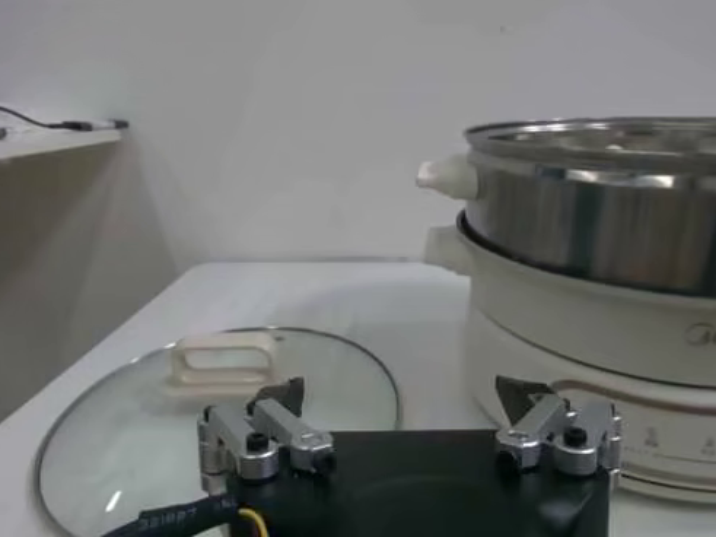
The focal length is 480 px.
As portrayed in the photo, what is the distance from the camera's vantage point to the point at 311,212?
2.425 ft

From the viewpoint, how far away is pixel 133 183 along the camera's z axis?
753 millimetres

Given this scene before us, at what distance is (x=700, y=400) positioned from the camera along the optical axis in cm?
25.8

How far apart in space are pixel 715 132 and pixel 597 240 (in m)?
0.268

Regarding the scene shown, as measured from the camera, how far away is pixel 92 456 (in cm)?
36.8

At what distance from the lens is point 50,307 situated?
853 millimetres

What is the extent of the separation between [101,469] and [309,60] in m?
0.543

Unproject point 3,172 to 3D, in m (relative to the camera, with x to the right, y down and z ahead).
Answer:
(-0.556, -0.150, 0.769)

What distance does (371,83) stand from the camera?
2.172 ft

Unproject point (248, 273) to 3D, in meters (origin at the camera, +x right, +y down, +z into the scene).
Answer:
(-0.162, 0.008, 0.723)

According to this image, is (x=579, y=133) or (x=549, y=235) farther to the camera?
(x=579, y=133)

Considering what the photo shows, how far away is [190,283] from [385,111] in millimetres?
369

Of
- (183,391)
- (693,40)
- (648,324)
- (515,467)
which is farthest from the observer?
(693,40)

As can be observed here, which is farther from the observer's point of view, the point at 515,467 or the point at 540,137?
the point at 540,137

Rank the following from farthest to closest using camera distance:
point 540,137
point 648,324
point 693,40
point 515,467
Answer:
point 693,40 > point 540,137 > point 648,324 > point 515,467

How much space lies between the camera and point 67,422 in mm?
407

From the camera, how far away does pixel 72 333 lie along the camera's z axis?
868 mm

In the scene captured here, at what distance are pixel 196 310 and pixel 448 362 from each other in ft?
1.076

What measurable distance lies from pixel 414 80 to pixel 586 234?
46.4cm

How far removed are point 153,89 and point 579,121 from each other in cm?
57.5

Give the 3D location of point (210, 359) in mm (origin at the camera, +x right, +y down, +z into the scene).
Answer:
(-125, 78, 413)

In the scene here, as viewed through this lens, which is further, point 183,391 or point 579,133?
point 579,133

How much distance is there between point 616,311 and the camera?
26.0 centimetres
